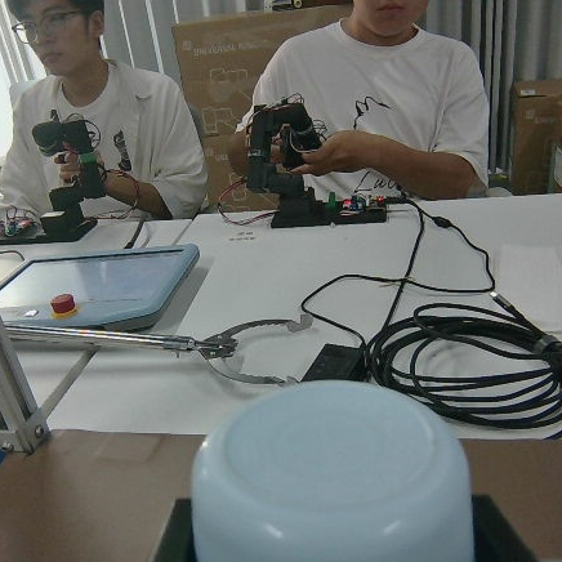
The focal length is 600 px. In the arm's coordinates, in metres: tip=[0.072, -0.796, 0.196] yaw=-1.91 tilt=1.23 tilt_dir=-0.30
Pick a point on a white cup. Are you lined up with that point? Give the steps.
White cup: at (333, 512)
Where the gripper would land if it went straight down: (330, 525)
Error right in the image ≈ 0.002 m
Error up in the image ≈ -0.039 m (measured in the arm's xy plane; from this camera angle, the point appears above the landing spot)
Image right, in the arm's axes = (cos(yaw), sin(yaw)) = (cos(-1.91), sin(-1.91)) = (-0.333, -0.943)
Image up, in the arm's axes = (-sin(yaw), cos(yaw)) = (0.943, -0.333)
Move = error right × image right + error up × image up = 0.002 × (-0.333, -0.943) + (-0.039) × (0.943, -0.333) = (-0.037, 0.011) m
Target = tip + move = (0.072, -0.796) + (-0.037, 0.011) = (0.035, -0.785) m
Distance to move = √((-0.037)² + 0.011²) = 0.039 m
Lined up (within 0.02 m)? 0.039 ≥ 0.02, so no
